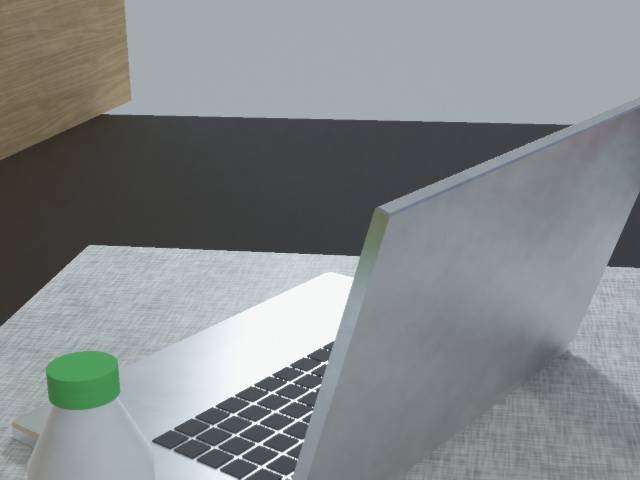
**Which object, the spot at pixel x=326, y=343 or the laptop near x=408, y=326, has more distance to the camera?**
The spot at pixel x=326, y=343.

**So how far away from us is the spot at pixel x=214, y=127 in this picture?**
493.4cm.

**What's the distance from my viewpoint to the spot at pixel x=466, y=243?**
55.5cm.

